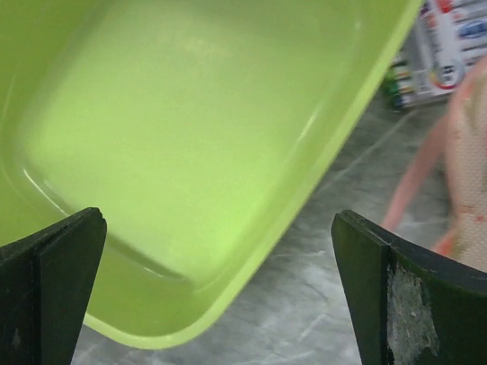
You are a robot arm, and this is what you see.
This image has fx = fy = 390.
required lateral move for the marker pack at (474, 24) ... Right
